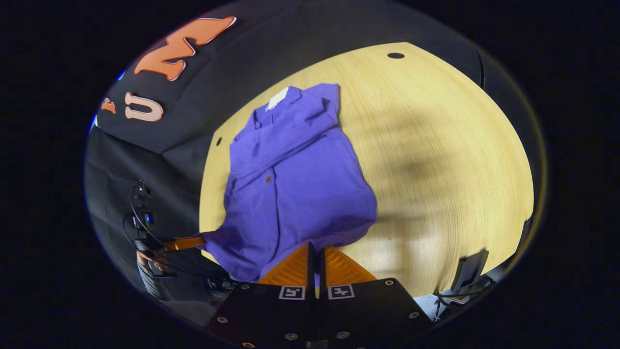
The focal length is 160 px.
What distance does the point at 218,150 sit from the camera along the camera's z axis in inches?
24.16

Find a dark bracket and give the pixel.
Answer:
(467,276)

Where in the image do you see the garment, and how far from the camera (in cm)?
(290, 189), 29.4 cm

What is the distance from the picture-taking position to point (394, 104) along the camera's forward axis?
23.6cm

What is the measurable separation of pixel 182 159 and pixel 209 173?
1.654ft

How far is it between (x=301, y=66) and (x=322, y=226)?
1.963 ft

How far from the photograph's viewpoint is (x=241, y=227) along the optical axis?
1.107 feet

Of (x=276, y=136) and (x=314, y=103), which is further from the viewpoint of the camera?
(x=276, y=136)

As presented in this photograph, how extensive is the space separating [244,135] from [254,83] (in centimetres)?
26.8

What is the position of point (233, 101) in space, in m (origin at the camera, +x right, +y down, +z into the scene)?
(-0.346, -0.394, 0.547)

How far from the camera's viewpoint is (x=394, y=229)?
0.604 ft

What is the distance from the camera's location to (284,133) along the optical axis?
1.071 ft

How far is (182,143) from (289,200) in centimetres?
94.0

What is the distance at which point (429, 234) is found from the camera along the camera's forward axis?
153 mm

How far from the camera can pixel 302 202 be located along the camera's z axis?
0.893 feet

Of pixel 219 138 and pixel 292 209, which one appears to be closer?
pixel 292 209

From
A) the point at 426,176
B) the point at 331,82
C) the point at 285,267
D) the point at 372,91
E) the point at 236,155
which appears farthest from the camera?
the point at 236,155

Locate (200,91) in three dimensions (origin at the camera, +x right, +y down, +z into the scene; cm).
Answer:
(-44.0, -39.7, 40.2)

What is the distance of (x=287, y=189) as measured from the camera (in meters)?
0.30
